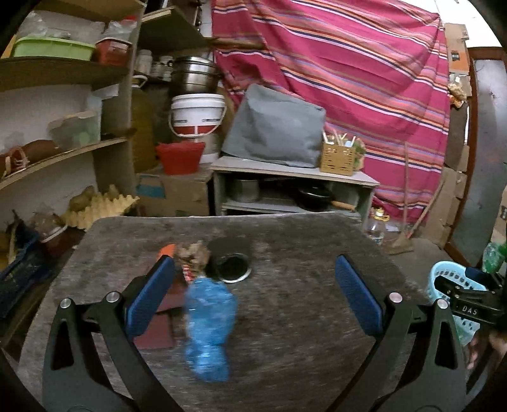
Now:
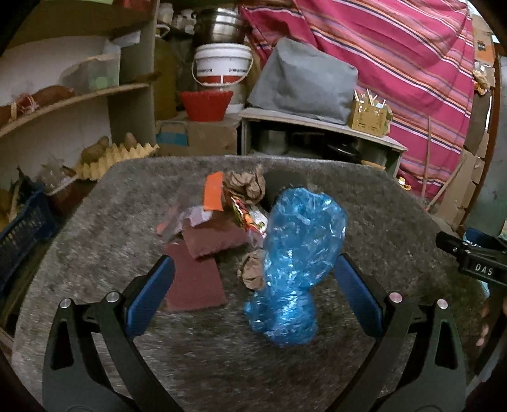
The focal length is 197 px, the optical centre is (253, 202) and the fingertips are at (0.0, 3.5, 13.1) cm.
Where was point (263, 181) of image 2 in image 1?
[207, 252]
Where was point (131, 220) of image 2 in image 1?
[109, 277]
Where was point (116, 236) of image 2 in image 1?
[98, 290]
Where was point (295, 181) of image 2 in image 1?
[244, 243]
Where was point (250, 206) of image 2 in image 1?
[198, 272]
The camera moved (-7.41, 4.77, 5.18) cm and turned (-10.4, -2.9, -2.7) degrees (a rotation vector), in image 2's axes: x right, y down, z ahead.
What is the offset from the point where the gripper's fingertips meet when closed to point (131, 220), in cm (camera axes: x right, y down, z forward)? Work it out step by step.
In image 1: (109, 277)
Lens distortion: too large to triangulate
Depth by eye ≈ 24.7 cm
Right of the camera ≈ -17.9 cm
Down from the camera ≈ 2.6 cm
Offset = (right, down, depth) − fingertips = (-17.9, 2.6, 24.7) − (0.0, 3.5, 13.1) = (-17.9, -0.9, 11.6) cm
Between the fingers? no
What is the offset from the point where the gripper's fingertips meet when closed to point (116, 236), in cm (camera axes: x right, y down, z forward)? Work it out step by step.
In image 1: (98, 290)
Lens distortion: too large to triangulate
Depth by eye ≈ 21.7 cm
Right of the camera ≈ -18.7 cm
Down from the camera ≈ 4.7 cm
Offset = (right, down, depth) − fingertips = (-18.7, 4.7, 21.7) − (0.0, 3.5, 13.1) = (-18.7, 1.2, 8.6) cm
Between the fingers? no
